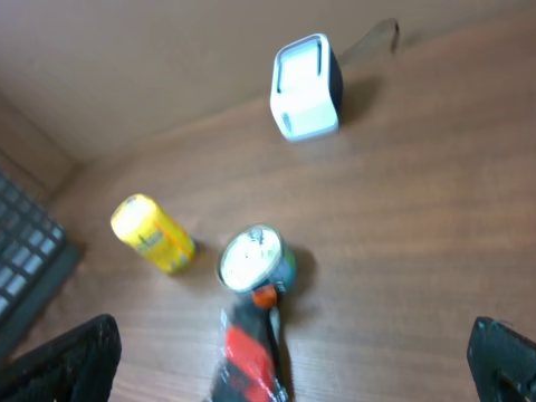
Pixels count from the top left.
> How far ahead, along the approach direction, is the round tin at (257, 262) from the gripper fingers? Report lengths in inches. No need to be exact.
9
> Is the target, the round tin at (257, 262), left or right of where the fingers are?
left
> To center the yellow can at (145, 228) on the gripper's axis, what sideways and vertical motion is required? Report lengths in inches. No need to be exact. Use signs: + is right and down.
[-7, 5]
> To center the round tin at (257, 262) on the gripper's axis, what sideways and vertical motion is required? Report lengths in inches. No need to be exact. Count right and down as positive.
[-1, 5]
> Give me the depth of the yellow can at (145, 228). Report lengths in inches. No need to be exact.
16
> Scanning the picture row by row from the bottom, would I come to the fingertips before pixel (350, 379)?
no
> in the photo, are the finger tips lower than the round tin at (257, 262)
yes
